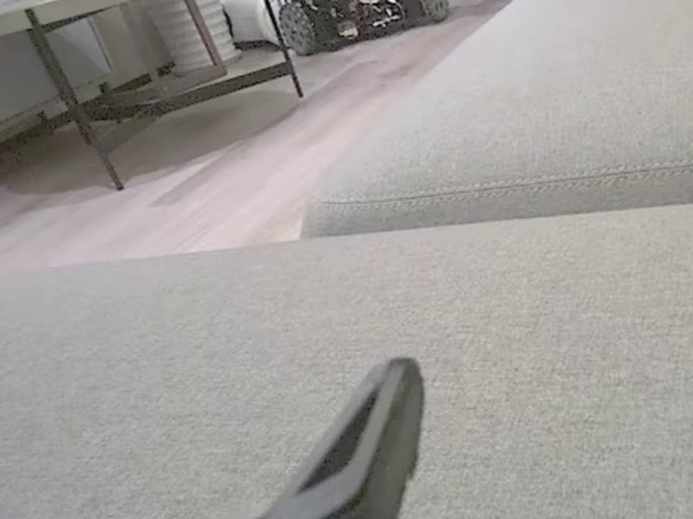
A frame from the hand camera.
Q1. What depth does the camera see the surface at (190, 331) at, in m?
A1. 0.401

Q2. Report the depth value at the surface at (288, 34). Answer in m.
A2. 3.472

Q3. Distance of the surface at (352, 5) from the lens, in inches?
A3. 132.4

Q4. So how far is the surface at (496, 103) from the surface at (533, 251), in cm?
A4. 33.1

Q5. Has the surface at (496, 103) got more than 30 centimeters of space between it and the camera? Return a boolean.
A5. True

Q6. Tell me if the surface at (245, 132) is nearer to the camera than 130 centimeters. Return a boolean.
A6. False

